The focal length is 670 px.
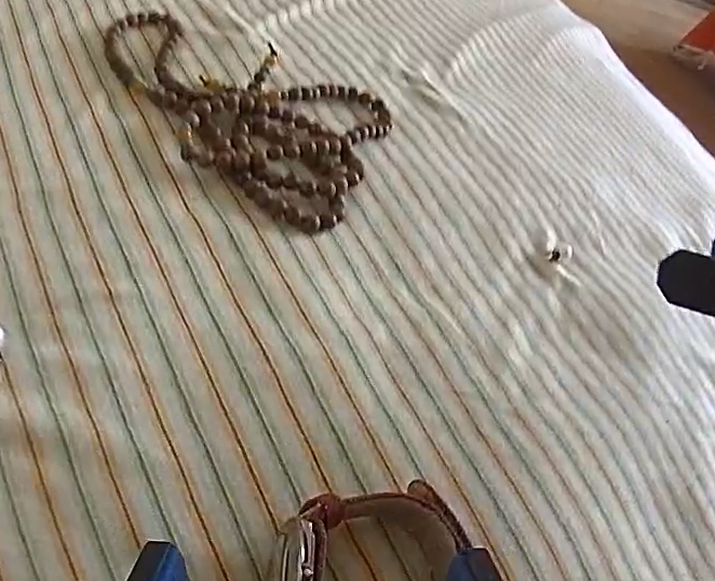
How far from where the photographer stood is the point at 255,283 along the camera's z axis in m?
0.22

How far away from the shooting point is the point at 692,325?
28.7 centimetres

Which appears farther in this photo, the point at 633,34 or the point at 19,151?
the point at 633,34

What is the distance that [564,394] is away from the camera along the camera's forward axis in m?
0.23

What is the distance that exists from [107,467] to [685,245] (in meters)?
0.30

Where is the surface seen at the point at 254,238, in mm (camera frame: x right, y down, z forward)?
(-35, -19, 229)

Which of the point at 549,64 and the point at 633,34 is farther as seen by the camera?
the point at 633,34

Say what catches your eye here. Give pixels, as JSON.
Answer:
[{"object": "brown bead necklace", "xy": [275, 134]}]

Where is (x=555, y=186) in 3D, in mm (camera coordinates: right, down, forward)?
(96, -53, 314)

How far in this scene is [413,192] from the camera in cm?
27.3

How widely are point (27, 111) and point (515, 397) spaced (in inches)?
8.44

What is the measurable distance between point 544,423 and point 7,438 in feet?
0.56

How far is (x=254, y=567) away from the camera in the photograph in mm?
162

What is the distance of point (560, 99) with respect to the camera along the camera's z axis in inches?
14.89

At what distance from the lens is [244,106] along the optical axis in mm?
258

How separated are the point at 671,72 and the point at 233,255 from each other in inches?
63.25

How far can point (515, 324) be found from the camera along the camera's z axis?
249 millimetres

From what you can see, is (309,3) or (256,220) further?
(309,3)
